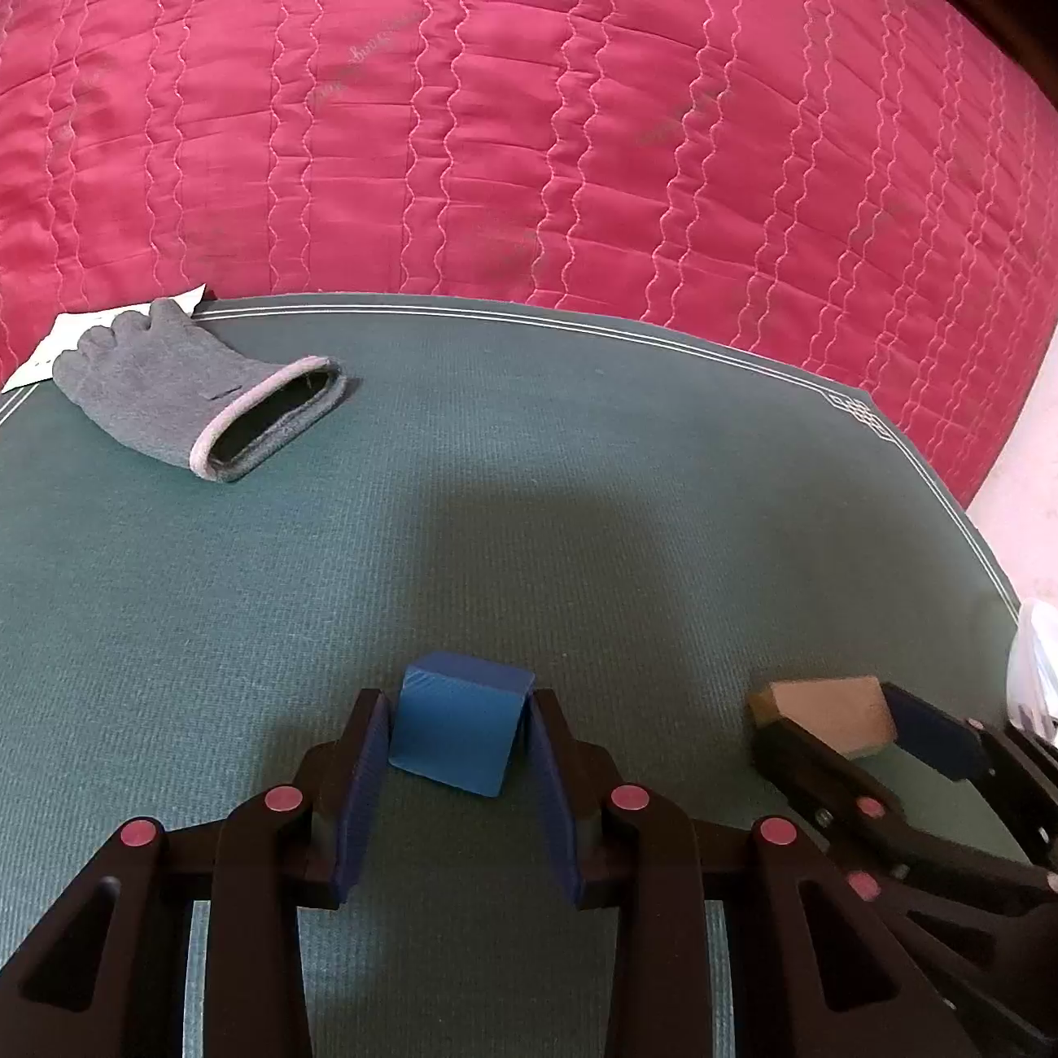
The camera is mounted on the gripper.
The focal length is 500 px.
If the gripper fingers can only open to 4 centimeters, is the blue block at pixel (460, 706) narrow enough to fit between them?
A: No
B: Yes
B
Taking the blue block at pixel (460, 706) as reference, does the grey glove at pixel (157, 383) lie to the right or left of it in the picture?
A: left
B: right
A
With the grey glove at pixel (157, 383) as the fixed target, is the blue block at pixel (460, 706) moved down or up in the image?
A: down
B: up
B
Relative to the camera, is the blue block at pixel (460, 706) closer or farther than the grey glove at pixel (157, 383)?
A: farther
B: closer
B
